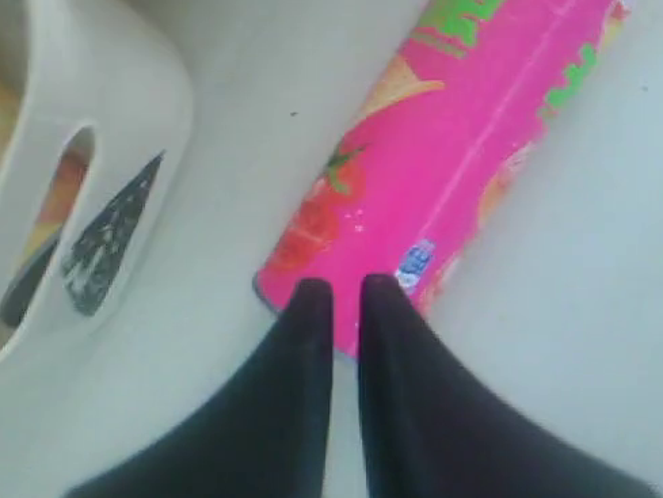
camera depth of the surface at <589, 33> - 22.4 cm
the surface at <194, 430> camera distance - 7.8 cm
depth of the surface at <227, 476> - 6.6 cm
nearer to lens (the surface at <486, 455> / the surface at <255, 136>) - the surface at <486, 455>
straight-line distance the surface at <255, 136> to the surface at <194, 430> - 24.6 cm
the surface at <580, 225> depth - 29.0 cm
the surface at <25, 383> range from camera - 33.5 cm
